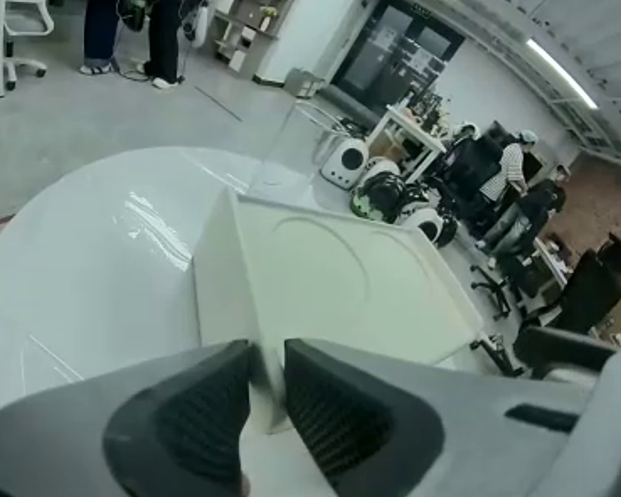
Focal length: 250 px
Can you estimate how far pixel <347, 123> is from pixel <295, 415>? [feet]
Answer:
8.4
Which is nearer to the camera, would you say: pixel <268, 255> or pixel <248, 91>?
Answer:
pixel <268, 255>
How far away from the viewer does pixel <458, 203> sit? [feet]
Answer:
8.6
